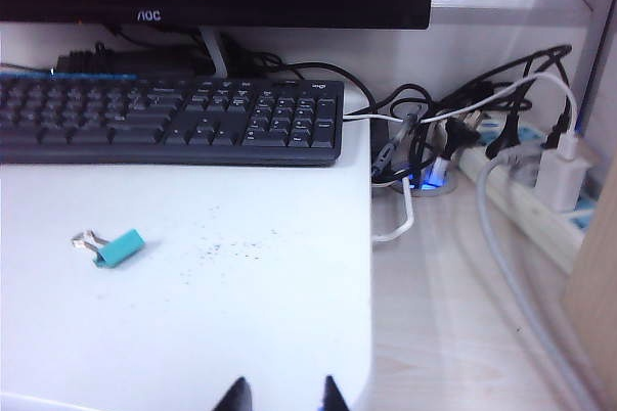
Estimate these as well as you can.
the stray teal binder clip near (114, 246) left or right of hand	Left.
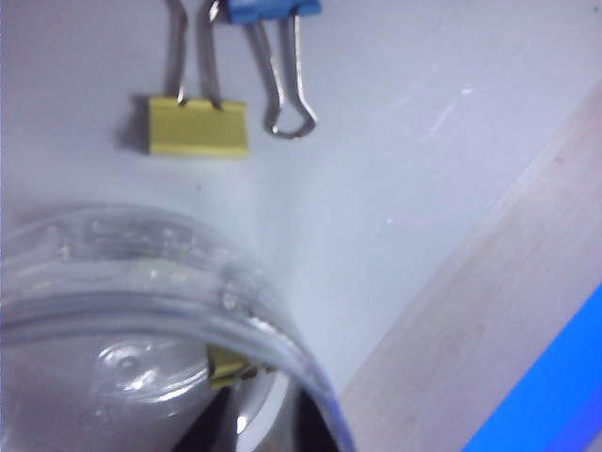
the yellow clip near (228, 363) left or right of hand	Left.
